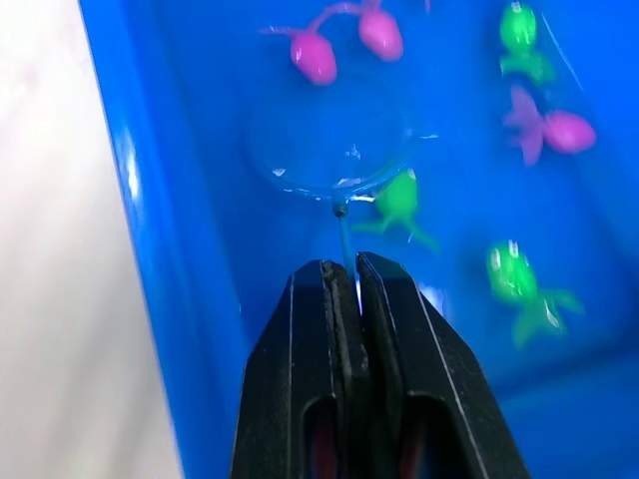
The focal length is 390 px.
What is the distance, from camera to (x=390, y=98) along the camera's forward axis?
169mm

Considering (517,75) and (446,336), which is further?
(517,75)

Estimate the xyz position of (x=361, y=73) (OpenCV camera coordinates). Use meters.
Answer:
(0.019, -0.071, 0.170)

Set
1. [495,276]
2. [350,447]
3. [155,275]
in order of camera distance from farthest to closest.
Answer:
[495,276] > [155,275] > [350,447]

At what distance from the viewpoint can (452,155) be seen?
6.53 inches

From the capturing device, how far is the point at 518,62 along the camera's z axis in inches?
7.17

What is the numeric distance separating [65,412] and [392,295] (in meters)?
0.146

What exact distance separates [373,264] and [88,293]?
5.18 inches

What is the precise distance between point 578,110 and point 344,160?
11.3 cm

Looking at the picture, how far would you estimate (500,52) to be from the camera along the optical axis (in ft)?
0.602

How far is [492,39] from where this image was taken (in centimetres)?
18.5

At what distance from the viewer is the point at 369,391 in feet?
0.203

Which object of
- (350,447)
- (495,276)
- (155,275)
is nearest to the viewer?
(350,447)

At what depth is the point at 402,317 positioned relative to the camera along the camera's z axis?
2.64 inches

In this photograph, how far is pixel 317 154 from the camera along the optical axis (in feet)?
0.493

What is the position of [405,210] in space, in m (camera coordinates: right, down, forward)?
(0.033, -0.010, 0.150)

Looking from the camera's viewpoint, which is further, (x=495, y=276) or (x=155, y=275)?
(x=495, y=276)

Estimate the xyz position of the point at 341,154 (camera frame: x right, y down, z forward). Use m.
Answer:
(0.009, -0.032, 0.152)

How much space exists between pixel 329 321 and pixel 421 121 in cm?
12.6

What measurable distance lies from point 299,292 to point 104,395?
0.123m

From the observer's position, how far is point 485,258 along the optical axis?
15.2cm

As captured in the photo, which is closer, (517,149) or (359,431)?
(359,431)
